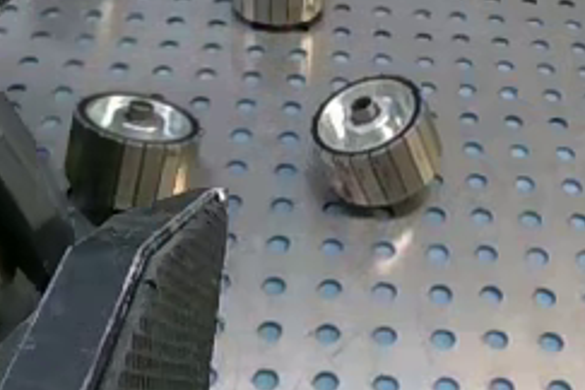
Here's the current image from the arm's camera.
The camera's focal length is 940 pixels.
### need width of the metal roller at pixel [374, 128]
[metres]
0.034

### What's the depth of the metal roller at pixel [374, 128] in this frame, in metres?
0.275

